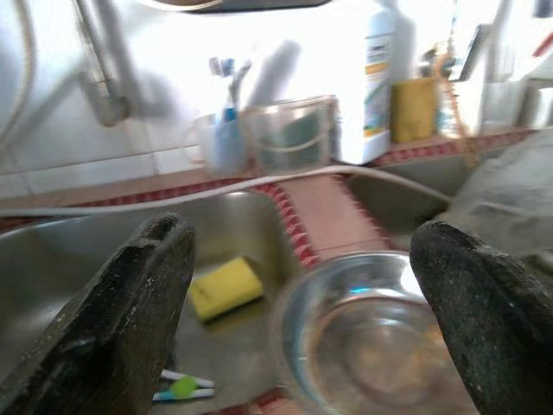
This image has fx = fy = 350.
Can you tell how far the yellow sponge at pixel <231, 285> is from the camera?
1. 49.0 centimeters 2. 98.3 centimeters 3. 197.3 centimeters
Answer:
1. 49.0 centimeters
Tell me the actual length of the yellow sponge at pixel <231, 285>.
1. 18.6 centimeters 2. 9.3 centimeters
Answer:
2. 9.3 centimeters
What's the range from the camera to the bowl at pixel <359, 347>?
1. 13.3 centimeters 2. 22.6 centimeters
Answer:
2. 22.6 centimeters
